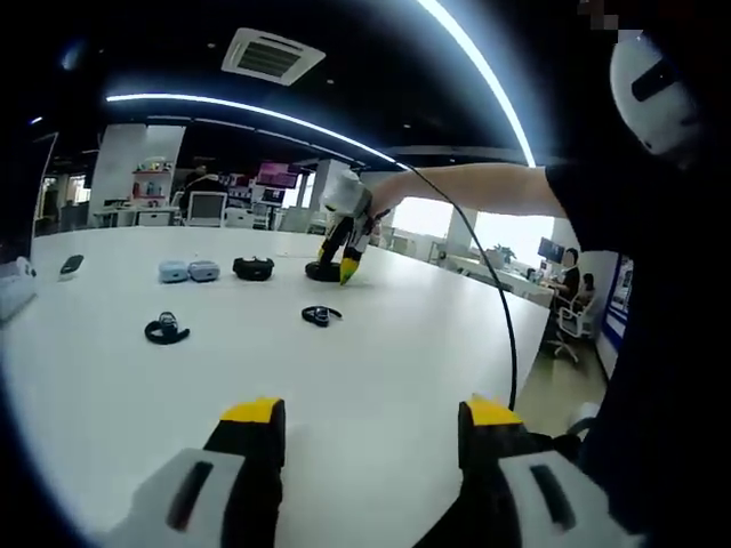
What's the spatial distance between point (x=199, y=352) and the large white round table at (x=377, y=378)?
154 mm
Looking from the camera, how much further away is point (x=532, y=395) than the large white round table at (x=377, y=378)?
1167 mm
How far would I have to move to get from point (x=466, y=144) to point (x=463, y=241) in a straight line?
1933 mm
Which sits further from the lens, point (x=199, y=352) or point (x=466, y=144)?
Point (x=466, y=144)
